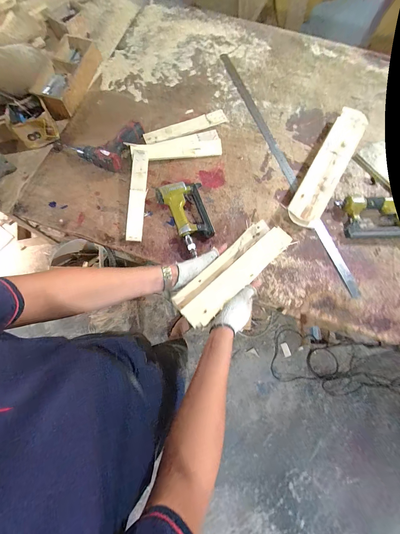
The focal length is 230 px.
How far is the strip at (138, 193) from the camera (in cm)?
69.9
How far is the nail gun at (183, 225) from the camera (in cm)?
68.3
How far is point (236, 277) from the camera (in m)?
0.496
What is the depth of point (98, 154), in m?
0.712
